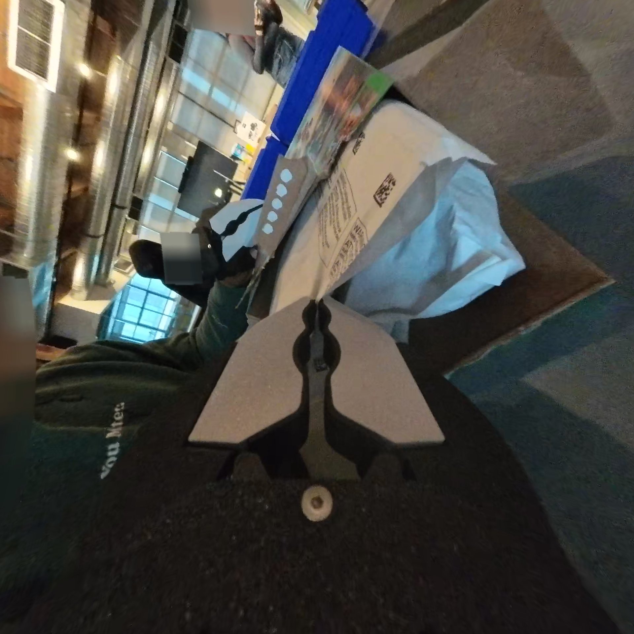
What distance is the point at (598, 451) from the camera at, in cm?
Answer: Close to 9.3 cm.
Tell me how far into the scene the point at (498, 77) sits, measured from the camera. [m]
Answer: Roughly 0.197 m.
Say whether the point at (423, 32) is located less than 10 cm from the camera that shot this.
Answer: no
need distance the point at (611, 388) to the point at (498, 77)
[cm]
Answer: They're about 22.9 cm apart.
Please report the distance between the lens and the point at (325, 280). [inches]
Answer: 4.8 in from the camera.
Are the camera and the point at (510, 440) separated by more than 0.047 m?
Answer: yes
